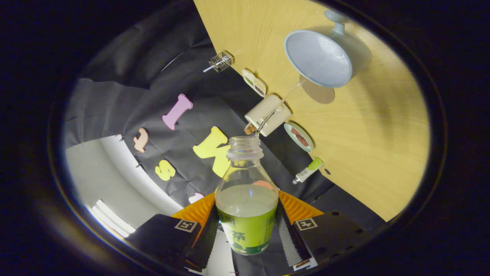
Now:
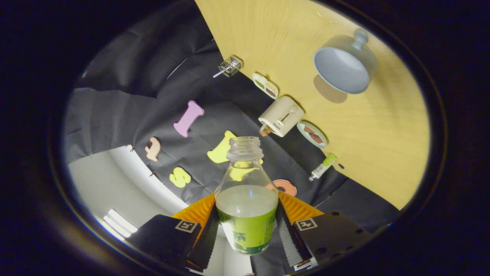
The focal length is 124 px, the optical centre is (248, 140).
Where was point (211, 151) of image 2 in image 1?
[196, 146]
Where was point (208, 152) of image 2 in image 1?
[194, 147]
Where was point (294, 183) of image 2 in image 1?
[279, 185]
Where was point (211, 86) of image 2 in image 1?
[202, 80]
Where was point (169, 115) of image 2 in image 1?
[159, 107]
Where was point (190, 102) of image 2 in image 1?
[180, 96]
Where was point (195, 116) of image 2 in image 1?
[184, 109]
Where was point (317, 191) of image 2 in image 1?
[302, 195]
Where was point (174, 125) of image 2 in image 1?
[163, 117]
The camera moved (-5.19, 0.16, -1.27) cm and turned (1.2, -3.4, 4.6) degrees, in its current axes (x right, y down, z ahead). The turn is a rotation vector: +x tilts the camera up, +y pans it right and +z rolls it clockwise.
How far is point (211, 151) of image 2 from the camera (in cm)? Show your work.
Same point in image 1: (196, 146)
Lens distortion: small
Corrected for the turn = (196, 146) rotated by (-1.2, 3.4, -4.6) degrees = (205, 152)
Shift in x = 205 − 211 = -6 px, too small to triangulate
Depth by eye ≈ 89.1 cm
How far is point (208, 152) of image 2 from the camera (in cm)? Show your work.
Same point in image 1: (194, 147)
Lens distortion: small
Corrected for the turn = (194, 147) rotated by (-1.2, 3.4, -4.6) degrees = (203, 153)
Shift in x = 203 − 208 = -5 px, too small to triangulate
Depth by eye ≈ 89.7 cm
